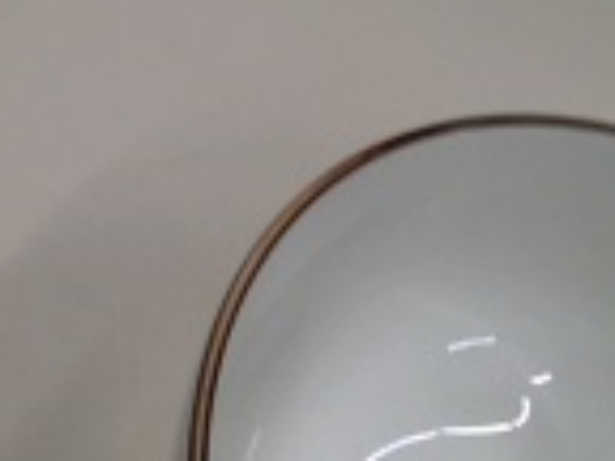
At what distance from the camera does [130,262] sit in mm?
181

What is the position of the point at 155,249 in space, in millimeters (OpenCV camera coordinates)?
(-31, 4, 184)

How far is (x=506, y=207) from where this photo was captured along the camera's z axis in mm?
151

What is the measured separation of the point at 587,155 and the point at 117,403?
88mm

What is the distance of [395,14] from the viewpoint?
24.4cm

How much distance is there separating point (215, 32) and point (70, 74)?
0.127ft

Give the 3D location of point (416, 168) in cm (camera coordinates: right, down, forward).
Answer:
(1.5, -0.9, 13.8)

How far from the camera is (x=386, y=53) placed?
23.5 cm

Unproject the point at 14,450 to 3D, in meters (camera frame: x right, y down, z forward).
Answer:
(-0.050, 0.038, 0.154)

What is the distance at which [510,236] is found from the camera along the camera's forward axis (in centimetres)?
15.6

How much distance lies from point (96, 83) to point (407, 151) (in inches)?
3.65

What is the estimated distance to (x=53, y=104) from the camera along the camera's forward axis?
194 millimetres

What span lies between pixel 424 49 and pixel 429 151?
11.0cm

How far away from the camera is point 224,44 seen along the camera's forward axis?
220 millimetres

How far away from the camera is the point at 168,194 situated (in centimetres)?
19.2

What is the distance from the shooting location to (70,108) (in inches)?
7.68

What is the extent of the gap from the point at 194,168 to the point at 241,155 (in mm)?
12

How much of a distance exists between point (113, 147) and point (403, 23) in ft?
0.291
